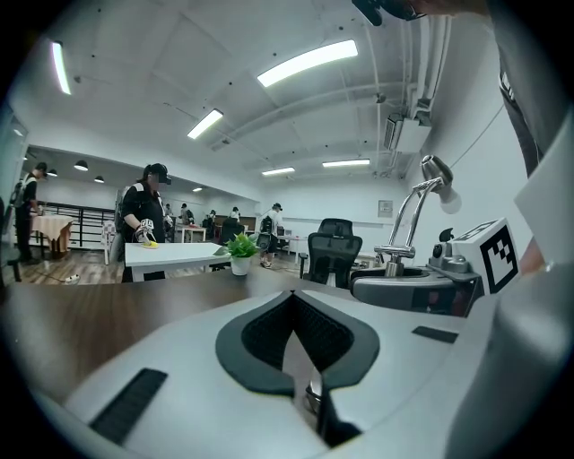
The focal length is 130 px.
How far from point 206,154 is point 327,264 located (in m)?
4.610

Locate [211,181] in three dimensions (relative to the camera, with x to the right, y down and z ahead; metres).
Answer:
(-2.457, -1.489, 3.876)

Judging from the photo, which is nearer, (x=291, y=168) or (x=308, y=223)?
(x=291, y=168)

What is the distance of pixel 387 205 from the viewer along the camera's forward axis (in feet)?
12.237

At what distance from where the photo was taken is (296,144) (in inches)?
137.79

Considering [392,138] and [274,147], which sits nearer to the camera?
[392,138]

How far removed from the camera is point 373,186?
392.4 centimetres

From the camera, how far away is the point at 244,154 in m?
4.116

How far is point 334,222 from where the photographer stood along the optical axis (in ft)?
3.847

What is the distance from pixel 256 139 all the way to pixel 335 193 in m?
3.054

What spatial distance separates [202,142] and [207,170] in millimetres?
911

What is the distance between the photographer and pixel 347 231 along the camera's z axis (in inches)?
45.91

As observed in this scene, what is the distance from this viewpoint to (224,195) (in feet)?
16.975

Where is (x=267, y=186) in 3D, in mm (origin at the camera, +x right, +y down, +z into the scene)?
(-862, -1747, 5579)

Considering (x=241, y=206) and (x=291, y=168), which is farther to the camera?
(x=241, y=206)

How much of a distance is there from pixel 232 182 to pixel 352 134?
4036 mm

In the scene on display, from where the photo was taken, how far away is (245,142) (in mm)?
3566
